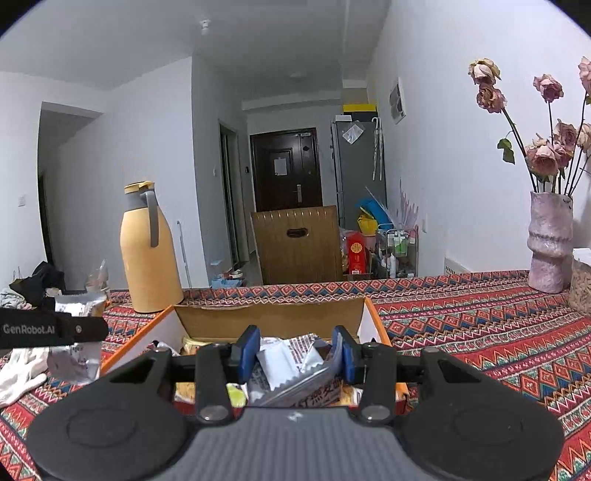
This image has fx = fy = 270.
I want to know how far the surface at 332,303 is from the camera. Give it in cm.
41.4 cm.
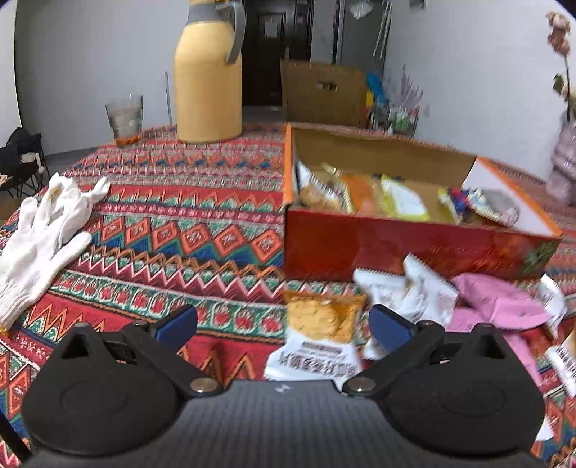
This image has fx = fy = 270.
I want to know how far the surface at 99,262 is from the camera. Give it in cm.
22.0 cm.
